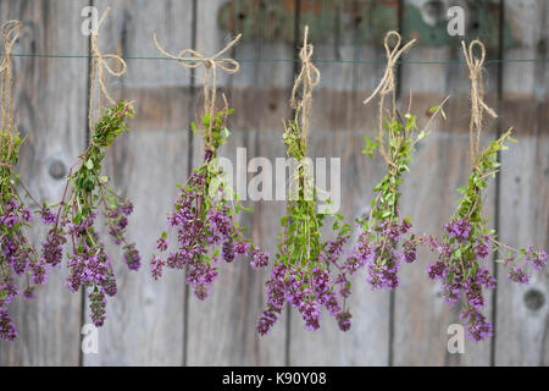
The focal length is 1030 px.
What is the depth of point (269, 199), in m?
1.207
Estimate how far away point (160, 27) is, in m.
1.212
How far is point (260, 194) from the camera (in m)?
1.205
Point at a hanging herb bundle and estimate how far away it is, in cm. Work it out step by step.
Pixel: (94, 199)
Opposite edges: (92, 319), (106, 11)
Span in pixels = √((106 − 92)² + (319 − 11)²) = 308 px
Physical span ≈ 31.0 cm
Distance from the camera = focal length × physical span ÷ span in pixels = 1030 × 31.0 ÷ 308 = 103.7 cm
